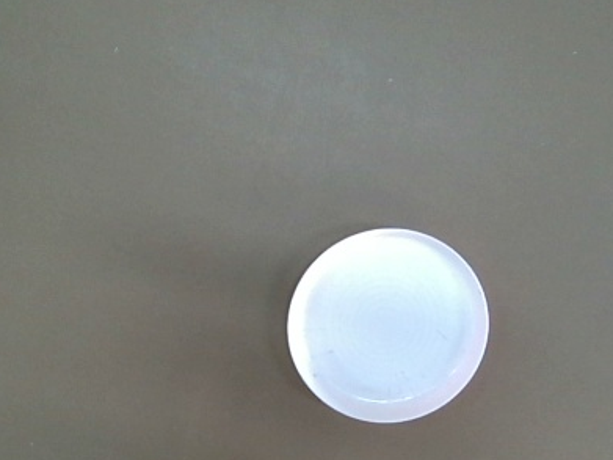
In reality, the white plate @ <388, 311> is 188 mm wide.
